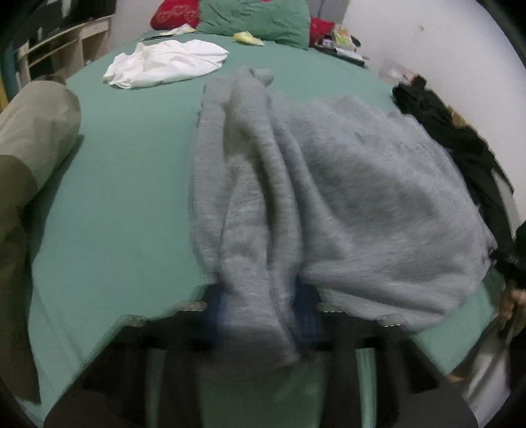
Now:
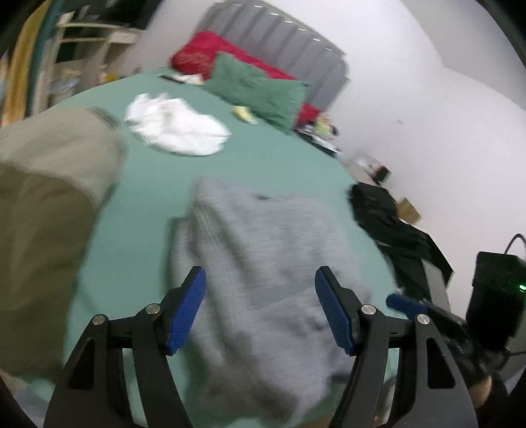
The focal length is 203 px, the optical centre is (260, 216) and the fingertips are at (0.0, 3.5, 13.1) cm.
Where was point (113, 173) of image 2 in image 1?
[73, 127]
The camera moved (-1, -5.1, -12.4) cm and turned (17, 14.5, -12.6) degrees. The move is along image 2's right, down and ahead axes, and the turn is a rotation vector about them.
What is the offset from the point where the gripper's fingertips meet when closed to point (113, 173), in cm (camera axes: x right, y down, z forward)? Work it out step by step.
Match in image 1: (73, 127)
Lens distortion: too large to triangulate
Depth ~ 22.1 cm
Right of the camera ~ -20.2 cm
Down from the camera ~ -5.8 cm
Offset = (right, down, depth) - fingertips = (-20.2, -5.8, 22.1) - (0.0, 3.5, 13.1) = (-20.2, -9.3, 9.0) cm
Between the fingers? no
